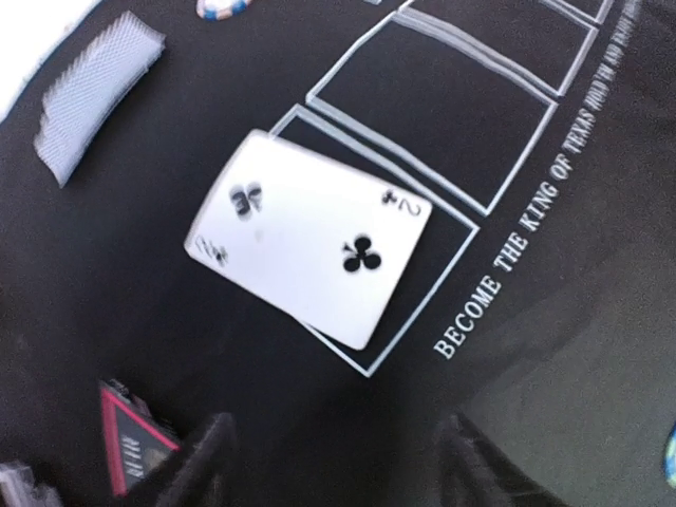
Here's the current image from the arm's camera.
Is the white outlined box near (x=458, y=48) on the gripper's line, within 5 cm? no
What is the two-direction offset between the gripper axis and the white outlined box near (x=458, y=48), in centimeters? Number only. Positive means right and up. (6.0, 11.1)
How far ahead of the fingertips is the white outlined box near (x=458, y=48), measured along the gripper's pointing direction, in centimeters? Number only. 11.6
